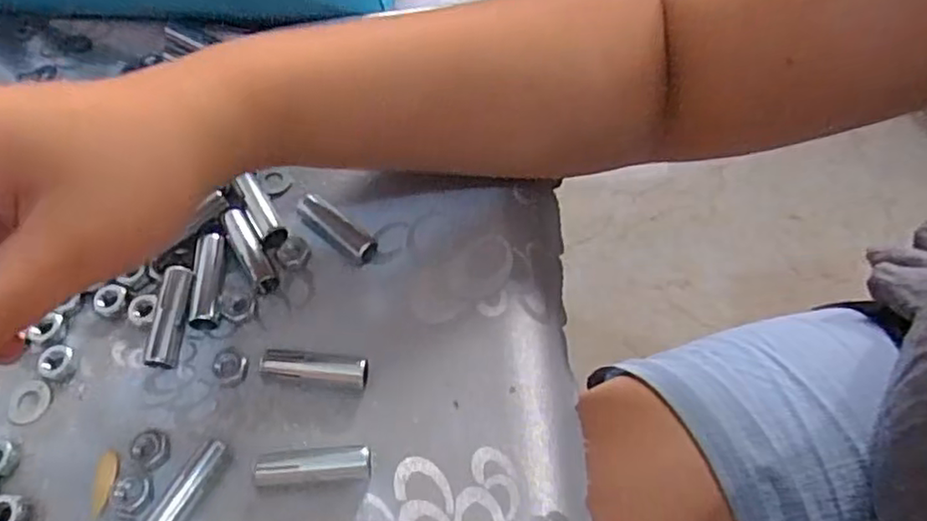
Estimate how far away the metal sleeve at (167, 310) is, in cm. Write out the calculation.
Opposite edges: (179, 265), (157, 368)
Real span ≈ 4.1 cm
Apparent span = sqrt((179 - 157)^2 + (368 - 265)^2) = 105 px
Focal length ≈ 660 px
Distance from the camera = focal length * real span / apparent span = 660 * 4.1 / 105 = 25.8 cm
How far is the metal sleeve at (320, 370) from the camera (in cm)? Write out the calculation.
Opposite edges: (259, 361), (368, 376)
Real span ≈ 4.1 cm
Apparent span = sqrt((368 - 259)^2 + (376 - 361)^2) = 110 px
Distance from the camera = focal length * real span / apparent span = 660 * 4.1 / 110 = 24.6 cm
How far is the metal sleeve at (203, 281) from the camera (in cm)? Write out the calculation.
Opposite edges: (212, 232), (202, 330)
Real span ≈ 4.0 cm
Apparent span = sqrt((212 - 202)^2 + (330 - 232)^2) = 99 px
Distance from the camera = focal length * real span / apparent span = 660 * 4.0 / 99 = 26.7 cm
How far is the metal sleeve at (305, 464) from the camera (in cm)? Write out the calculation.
Opposite edges: (252, 472), (371, 460)
Real span ≈ 4.1 cm
Apparent span = sqrt((371 - 252)^2 + (472 - 460)^2) = 120 px
Distance from the camera = focal length * real span / apparent span = 660 * 4.1 / 120 = 22.5 cm
